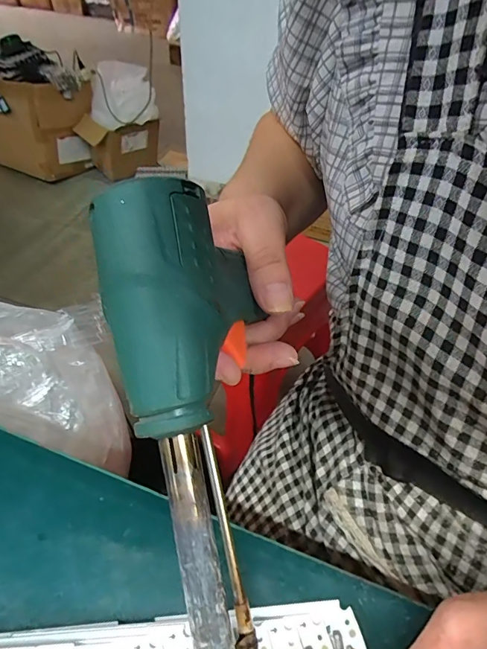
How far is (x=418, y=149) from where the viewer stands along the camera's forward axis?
0.175 m

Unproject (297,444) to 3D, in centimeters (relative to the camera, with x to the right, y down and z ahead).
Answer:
(4.5, 9.9, 34.6)

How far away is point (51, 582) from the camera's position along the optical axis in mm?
177

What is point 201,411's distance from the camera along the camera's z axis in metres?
0.137

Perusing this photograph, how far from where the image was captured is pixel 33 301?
122.6cm

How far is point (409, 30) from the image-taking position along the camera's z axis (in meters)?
0.184

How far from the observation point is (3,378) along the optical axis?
17.71 inches

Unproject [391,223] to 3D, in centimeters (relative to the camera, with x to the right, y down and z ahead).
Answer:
(6.8, -4.7, 19.4)

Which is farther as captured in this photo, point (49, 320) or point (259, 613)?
point (49, 320)

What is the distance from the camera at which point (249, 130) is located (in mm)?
1726

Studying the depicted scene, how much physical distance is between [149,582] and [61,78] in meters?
1.504

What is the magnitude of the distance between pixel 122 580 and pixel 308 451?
0.173 m

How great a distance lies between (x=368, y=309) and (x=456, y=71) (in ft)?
0.349

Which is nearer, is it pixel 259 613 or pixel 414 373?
pixel 259 613

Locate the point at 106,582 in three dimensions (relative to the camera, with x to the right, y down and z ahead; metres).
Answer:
(-0.058, 0.110, 0.179)

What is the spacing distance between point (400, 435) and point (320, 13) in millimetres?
243

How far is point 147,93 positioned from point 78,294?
85.5 centimetres

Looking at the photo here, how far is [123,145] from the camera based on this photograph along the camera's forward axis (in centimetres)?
159.0

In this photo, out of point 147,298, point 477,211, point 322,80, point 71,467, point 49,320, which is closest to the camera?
point 147,298

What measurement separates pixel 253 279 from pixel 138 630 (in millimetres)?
149

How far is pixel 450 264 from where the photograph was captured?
17.6 centimetres

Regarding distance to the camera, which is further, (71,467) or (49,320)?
(49,320)

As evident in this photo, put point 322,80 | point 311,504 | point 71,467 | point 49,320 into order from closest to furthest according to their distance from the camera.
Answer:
point 71,467, point 322,80, point 311,504, point 49,320
